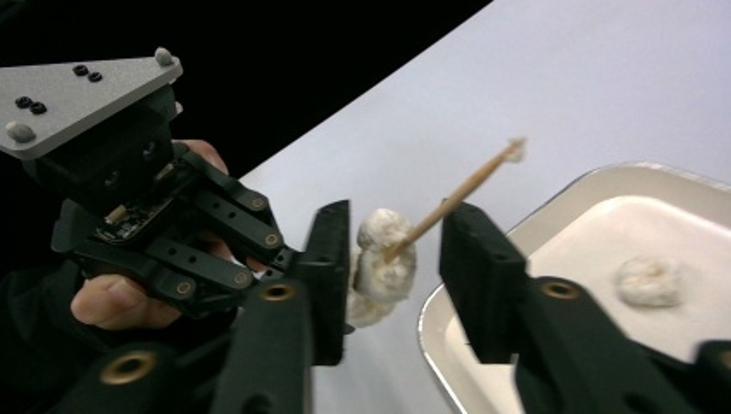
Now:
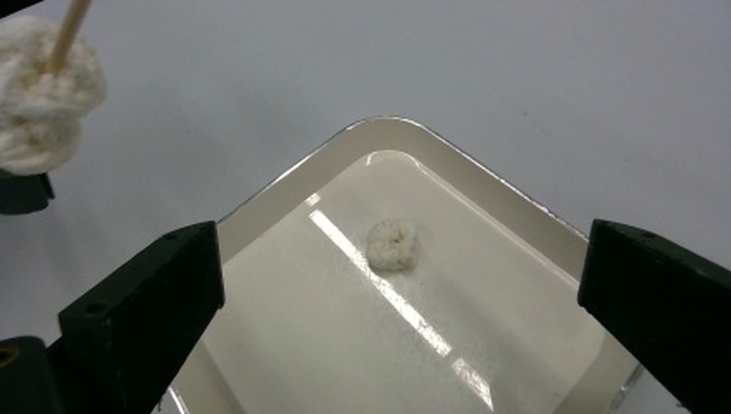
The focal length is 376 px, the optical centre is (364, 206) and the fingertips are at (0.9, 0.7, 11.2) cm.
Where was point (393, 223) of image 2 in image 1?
[648, 258]
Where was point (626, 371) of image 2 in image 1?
out of view
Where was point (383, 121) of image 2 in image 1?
[617, 169]
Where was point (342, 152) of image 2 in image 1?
[578, 199]
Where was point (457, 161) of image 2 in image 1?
[715, 195]
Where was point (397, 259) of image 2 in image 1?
[659, 293]
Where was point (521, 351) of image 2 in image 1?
out of view
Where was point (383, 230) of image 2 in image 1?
[637, 265]
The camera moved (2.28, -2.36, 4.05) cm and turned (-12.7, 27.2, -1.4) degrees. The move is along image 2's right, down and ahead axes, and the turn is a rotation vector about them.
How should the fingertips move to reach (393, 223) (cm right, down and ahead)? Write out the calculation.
Same point in image 1: (648, 258)
Lens distortion: small
With the camera's turn undone = (648, 258) rotated by (12.7, -27.2, 1.4) degrees = (428, 175)
Shift in y = 175 − 223 = -48 px
Pixels from centre = 175 − 206 = -31 px
Depth = (focal length × move down − pixels from centre × move ahead) / shift = (376 × (-2.36) − (-31) × 4.05) / (-48) = (-887.36 − (-125.55)) / (-48) = -761.81 / (-48) = 15.9 cm
Right of the camera = (x − centre x) × depth / focal length = (393 − 364) × 15.9 / 376 = 1.2 cm
Down from the camera = (y − centre y) × depth / focal length = (223 − 206) × 15.9 / 376 = 0.7 cm
Offset = (right, down, depth) − fingertips = (1.2, 0.7, 15.9) − (0.9, 0.7, 11.2) = (0.3, 0.0, 4.7) cm
Between the fingers? no
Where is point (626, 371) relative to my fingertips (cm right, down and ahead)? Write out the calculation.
Same point in image 1: out of view, so can't triangulate
Depth ≈ 12.6 cm
Right of the camera = (x − centre x) × depth / focal length = (626 − 364) × 12.6 / 376 = 8.8 cm
Down from the camera = (y − centre y) × depth / focal length = (371 − 206) × 12.6 / 376 = 5.5 cm
Offset = (right, down, depth) − fingertips = (8.8, 5.5, 12.6) − (0.9, 0.7, 11.2) = (7.9, 4.8, 1.4) cm
Between the fingers? no
